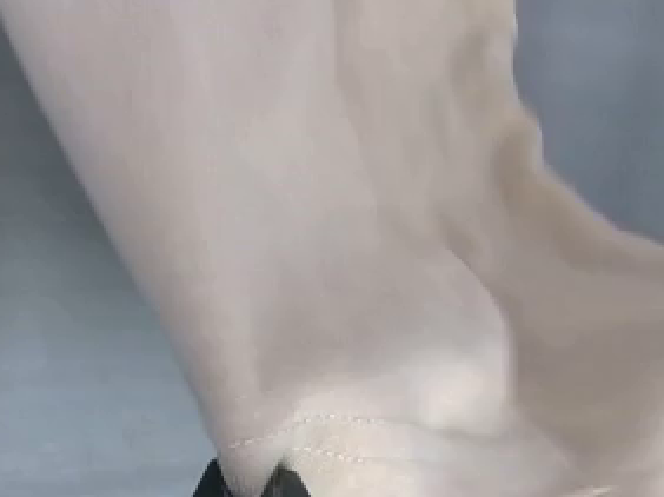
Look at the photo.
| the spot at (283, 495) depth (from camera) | 12.5 centimetres |
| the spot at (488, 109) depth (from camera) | 32.1 centimetres |
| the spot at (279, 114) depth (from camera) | 27.7 centimetres |
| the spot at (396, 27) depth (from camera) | 30.8 centimetres |
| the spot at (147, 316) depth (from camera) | 29.5 centimetres |
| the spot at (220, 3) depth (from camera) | 27.0 centimetres |
